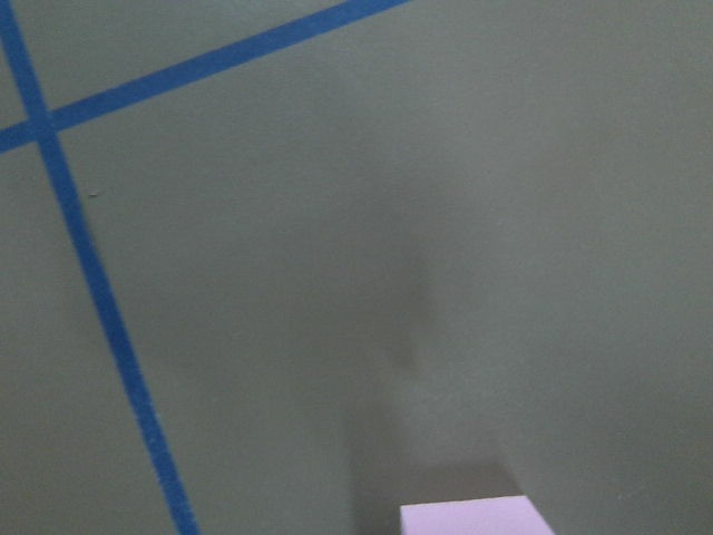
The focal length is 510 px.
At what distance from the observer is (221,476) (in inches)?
10.27

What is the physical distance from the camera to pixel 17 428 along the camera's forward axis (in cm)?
25.8

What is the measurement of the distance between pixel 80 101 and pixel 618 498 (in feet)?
1.106

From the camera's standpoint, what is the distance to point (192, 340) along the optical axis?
258mm

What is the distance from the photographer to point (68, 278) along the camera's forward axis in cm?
25.5

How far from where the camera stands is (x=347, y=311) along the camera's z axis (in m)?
0.259

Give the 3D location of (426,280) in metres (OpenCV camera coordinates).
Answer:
(0.035, 0.007, 0.259)

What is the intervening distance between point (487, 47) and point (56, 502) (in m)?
0.315

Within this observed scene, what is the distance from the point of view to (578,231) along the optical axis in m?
0.259

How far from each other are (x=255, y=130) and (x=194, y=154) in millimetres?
32

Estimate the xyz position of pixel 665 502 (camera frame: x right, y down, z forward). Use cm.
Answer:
(16.0, 12.3, 26.5)

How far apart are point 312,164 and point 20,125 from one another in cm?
14.4

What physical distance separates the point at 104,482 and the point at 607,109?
31.6 centimetres

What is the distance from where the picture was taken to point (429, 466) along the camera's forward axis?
10.39 inches

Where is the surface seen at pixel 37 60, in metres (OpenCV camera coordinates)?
(-0.156, -0.100, 0.250)

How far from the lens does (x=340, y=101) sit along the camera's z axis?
0.833 feet

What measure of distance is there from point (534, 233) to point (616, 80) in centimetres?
8.6

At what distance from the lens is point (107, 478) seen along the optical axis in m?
0.260
